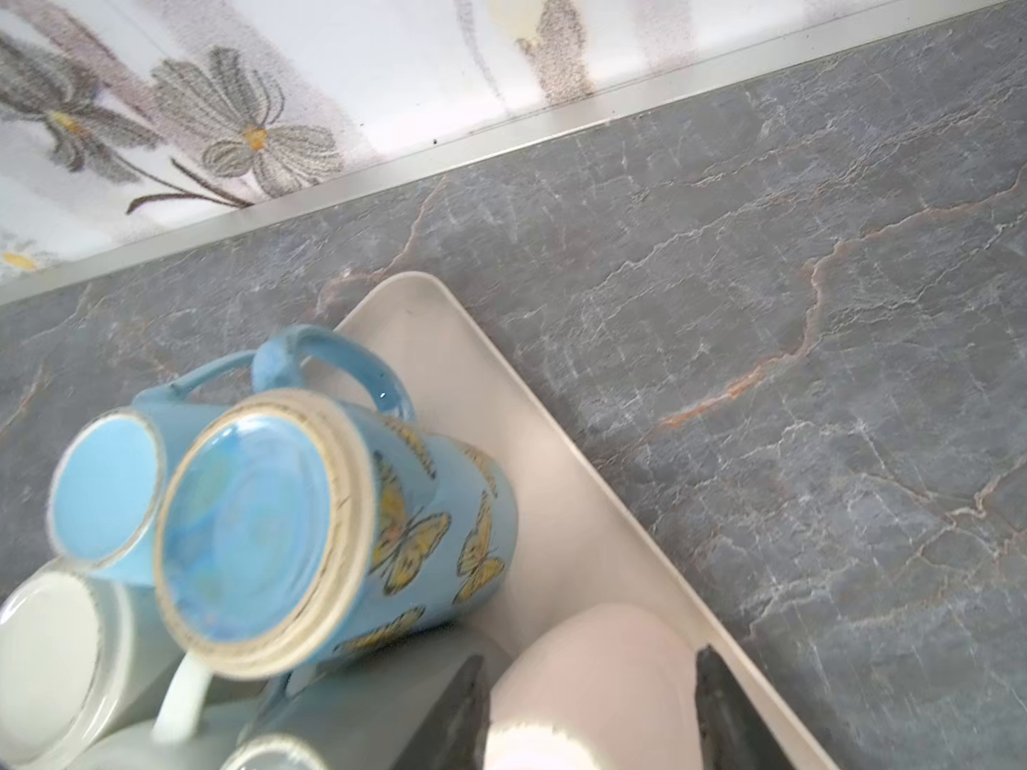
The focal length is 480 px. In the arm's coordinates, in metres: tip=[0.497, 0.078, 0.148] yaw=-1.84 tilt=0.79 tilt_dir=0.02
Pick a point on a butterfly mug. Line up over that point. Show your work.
Butterfly mug: at (340, 522)
Where the gripper would land: (665, 619)
Gap right in the picture ≈ -0.080 m
Gap up in the picture ≈ 0.032 m
Picture right, in the arm's axes = (cos(yaw), sin(yaw)) = (cos(-1.84), sin(-1.84)) = (-0.266, -0.964)
Picture up, in the arm's axes = (-sin(yaw), cos(yaw)) = (0.964, -0.266)
Move = gap right · picture right + gap up · picture up = -0.080 · (-0.266, -0.964) + 0.032 · (0.964, -0.266) = (0.052, 0.069) m
New position = tip + move = (0.497, 0.078) + (0.052, 0.069) = (0.549, 0.147) m
Length of the move = √(0.052² + 0.069²) = 0.086 m
Lined up already (within 0.02 m)? 0.086 ≥ 0.02, so no
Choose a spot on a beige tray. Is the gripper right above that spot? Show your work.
Beige tray: at (586, 557)
Where the gripper would land: (665, 619)
Gap right in the picture ≈ -0.038 m
Gap up in the picture ≈ 0.024 m
Picture right, in the arm's axes = (cos(yaw), sin(yaw)) = (cos(-1.84), sin(-1.84)) = (-0.266, -0.964)
Picture up, in the arm's axes = (-sin(yaw), cos(yaw)) = (0.964, -0.266)
Move = gap right · picture right + gap up · picture up = -0.038 · (-0.266, -0.964) + 0.024 · (0.964, -0.266) = (0.033, 0.030) m
New position = tip + move = (0.497, 0.078) + (0.033, 0.030) = (0.530, 0.108) m
Length of the move = √(0.033² + 0.030²) = 0.045 m
Lined up (within 0.02 m)? 0.045 ≥ 0.02, so no
